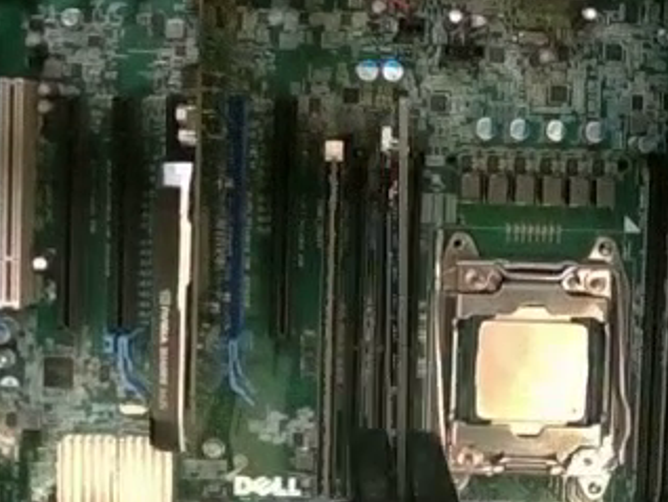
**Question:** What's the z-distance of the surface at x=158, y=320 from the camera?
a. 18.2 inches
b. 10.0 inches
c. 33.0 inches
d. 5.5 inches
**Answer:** b

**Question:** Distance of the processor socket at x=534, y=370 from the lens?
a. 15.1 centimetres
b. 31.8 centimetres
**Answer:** b

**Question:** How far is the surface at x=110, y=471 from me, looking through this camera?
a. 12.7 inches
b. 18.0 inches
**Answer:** a

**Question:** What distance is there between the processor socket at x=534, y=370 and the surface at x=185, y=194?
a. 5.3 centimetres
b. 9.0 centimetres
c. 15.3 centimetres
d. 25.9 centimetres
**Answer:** c

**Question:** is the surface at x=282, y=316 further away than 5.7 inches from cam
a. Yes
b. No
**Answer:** a

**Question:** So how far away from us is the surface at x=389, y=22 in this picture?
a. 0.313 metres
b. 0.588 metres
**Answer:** a

